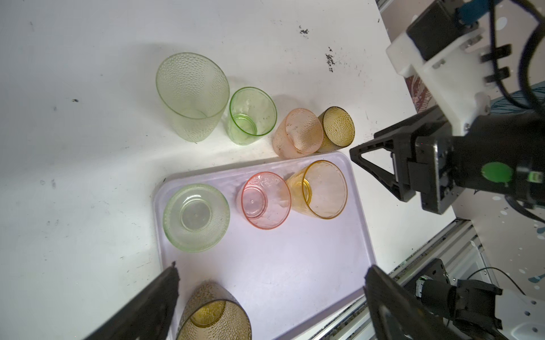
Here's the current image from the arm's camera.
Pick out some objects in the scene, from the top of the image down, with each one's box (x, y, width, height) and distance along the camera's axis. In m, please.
- clear green cup: [227, 87, 50, 58]; 0.348 m
- brown textured cup: [317, 107, 38, 45]; 0.344 m
- white tray: [154, 152, 222, 188]; 0.329 m
- brown textured cup: [177, 282, 75, 58]; 0.275 m

